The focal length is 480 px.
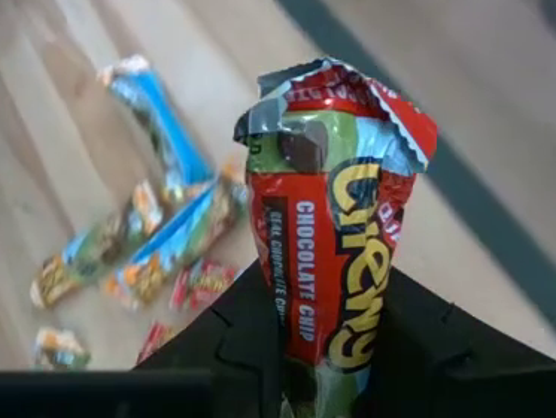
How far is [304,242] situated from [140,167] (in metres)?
0.33

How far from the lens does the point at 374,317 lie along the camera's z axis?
0.266 feet

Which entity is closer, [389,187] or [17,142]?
[389,187]

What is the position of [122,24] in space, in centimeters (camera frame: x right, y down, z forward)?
(-13.2, -15.7, 40.5)

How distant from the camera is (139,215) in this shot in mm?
349

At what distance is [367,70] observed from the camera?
0.32 meters

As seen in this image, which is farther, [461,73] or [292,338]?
[461,73]

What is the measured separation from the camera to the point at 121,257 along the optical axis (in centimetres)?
36.2

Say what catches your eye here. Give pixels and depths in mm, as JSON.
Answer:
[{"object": "single granola bar", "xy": [330, 245], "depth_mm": 70}]

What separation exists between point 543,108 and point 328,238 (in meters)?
0.26

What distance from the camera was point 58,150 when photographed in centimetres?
41.2

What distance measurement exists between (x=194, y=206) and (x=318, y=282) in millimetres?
267

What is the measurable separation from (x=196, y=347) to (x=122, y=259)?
0.32m

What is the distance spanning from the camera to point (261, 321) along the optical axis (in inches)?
2.80

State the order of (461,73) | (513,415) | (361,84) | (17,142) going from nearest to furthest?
(513,415), (361,84), (461,73), (17,142)

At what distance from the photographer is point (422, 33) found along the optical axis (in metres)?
0.31

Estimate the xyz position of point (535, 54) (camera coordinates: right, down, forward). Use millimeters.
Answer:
(153, -91, 281)

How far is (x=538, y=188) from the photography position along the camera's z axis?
27.2 centimetres
